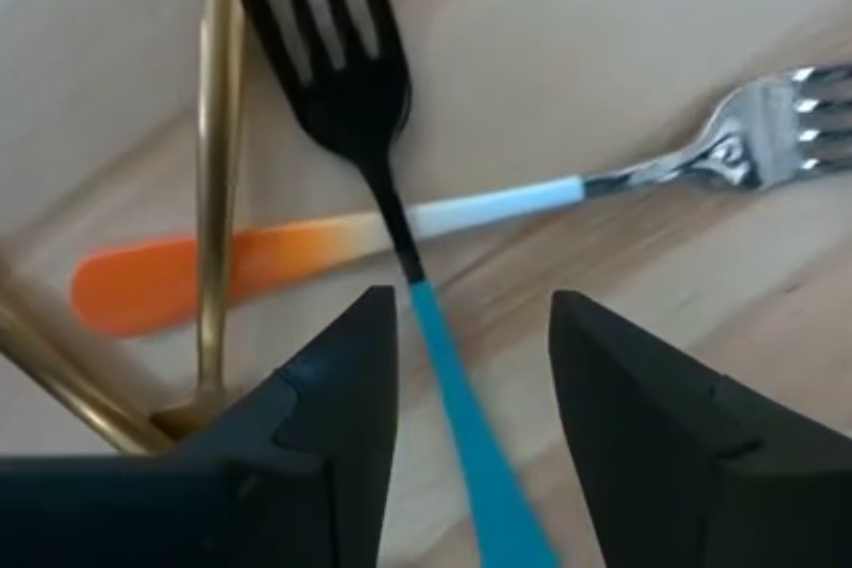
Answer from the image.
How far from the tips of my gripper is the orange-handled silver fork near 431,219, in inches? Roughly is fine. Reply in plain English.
The orange-handled silver fork near 431,219 sits 1 in from the gripper's fingertips.

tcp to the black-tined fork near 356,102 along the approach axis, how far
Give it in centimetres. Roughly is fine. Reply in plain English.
In the pointing direction, the distance still to close between the jaws and the black-tined fork near 356,102 is 2 cm.

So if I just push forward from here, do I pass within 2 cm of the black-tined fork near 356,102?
no

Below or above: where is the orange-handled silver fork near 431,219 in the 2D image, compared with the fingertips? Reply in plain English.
In the 2D image, the orange-handled silver fork near 431,219 is above the fingertips.

